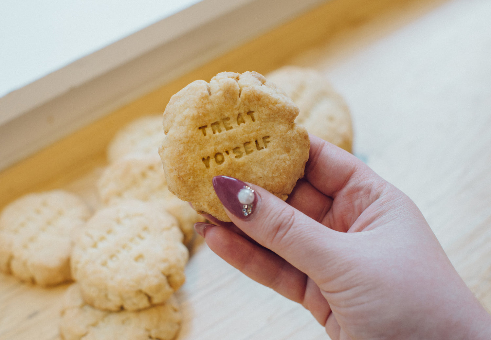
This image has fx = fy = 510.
Compute the depth of the pale shortbread cookie at (231,139) in camera coordinates. Answer in a sentence. It's roughly 218 millimeters from the lens.
Tell me how far into the scene pixel (310,192) sits, measured from the camera. Tell me briefly. About 262 millimeters.
What depth would a depth sensor at the camera report for pixel (242,246)? Tell me briefly. Looks like 256 millimeters.
For this image, determine the depth of pixel (251,101). Tell me briefly. Close to 219 millimeters.
how far away is pixel (284,146) from the camera in this shot
Answer in a sentence. I'd estimate 225 millimeters.
